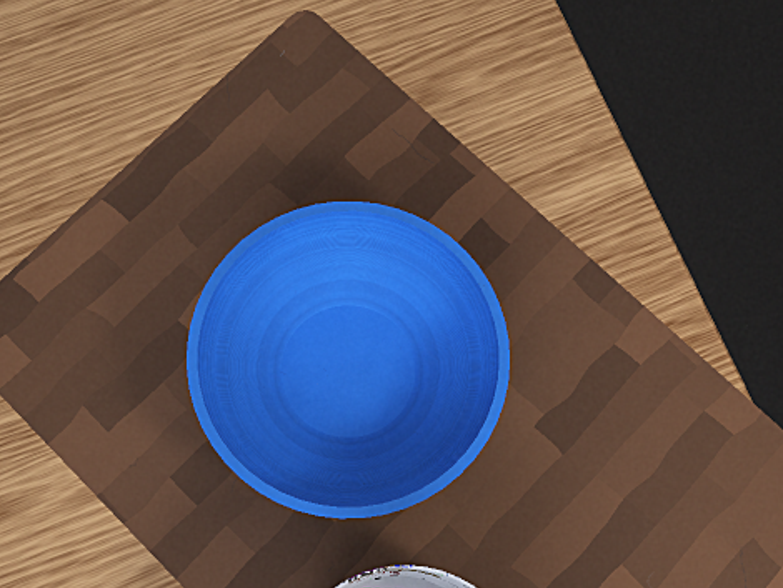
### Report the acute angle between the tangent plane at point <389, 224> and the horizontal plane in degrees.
74 deg

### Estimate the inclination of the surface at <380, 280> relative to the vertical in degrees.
54 deg

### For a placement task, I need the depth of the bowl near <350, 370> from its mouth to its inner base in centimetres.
4.2 centimeters

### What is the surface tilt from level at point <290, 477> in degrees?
52 deg

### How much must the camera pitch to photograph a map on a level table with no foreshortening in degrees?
15 deg

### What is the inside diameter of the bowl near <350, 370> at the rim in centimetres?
13.8 centimeters

